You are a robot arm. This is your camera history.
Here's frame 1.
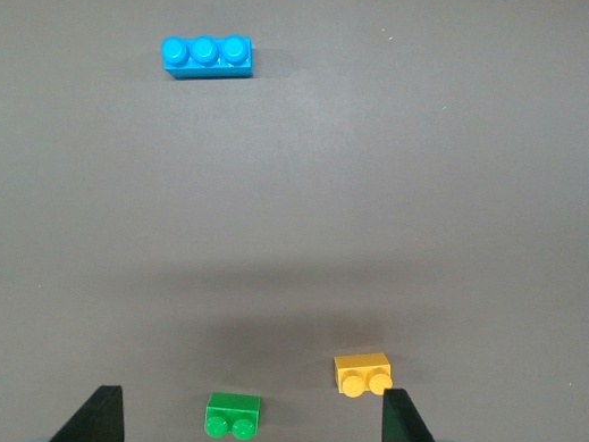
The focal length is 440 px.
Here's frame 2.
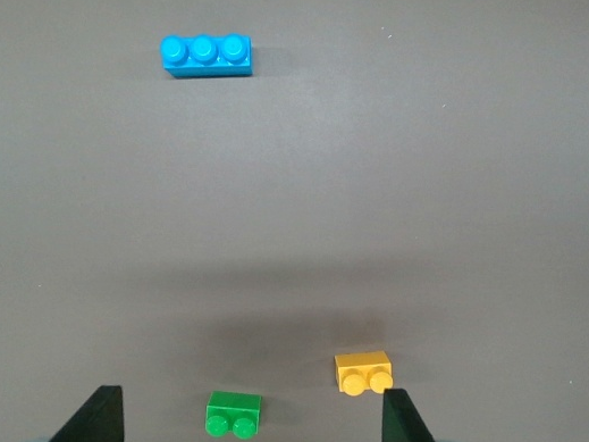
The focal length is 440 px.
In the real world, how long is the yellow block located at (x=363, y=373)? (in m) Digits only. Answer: 0.064
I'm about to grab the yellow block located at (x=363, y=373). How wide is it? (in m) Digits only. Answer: 0.044
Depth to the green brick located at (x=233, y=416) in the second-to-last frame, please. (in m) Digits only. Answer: 0.516
